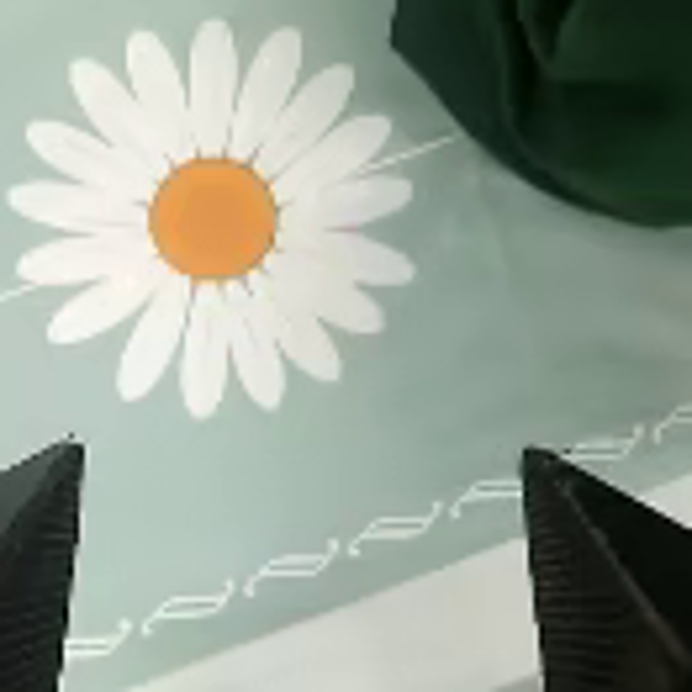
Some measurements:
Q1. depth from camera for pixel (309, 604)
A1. 15.9 in

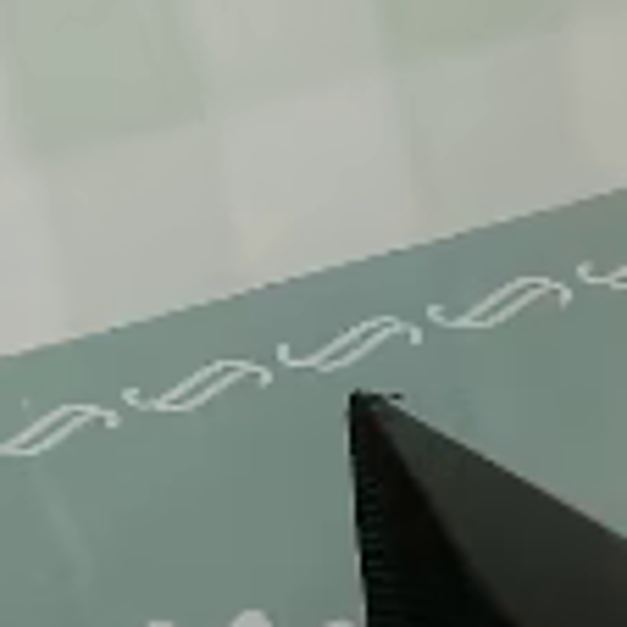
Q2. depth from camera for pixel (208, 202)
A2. 11.0 in

